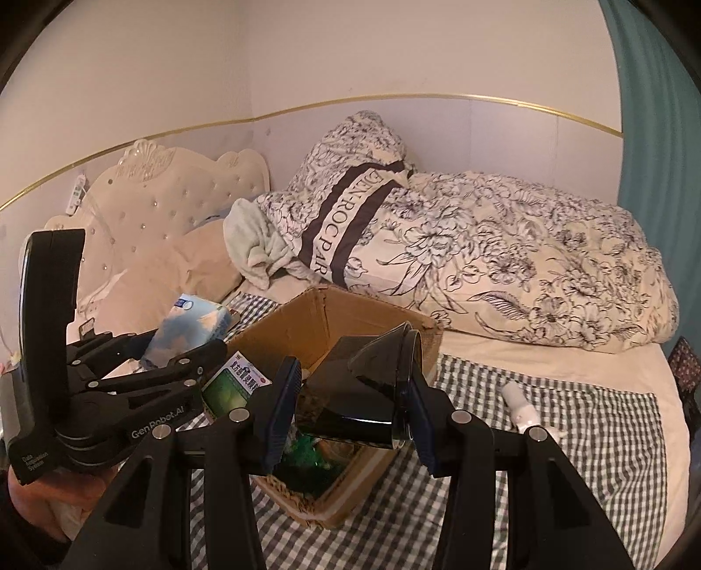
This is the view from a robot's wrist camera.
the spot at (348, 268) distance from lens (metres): 0.572
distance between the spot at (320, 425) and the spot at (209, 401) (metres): 0.240
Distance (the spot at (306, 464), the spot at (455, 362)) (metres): 0.318
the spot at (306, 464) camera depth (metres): 0.291
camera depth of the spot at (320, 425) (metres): 0.099
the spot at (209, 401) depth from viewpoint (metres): 0.270
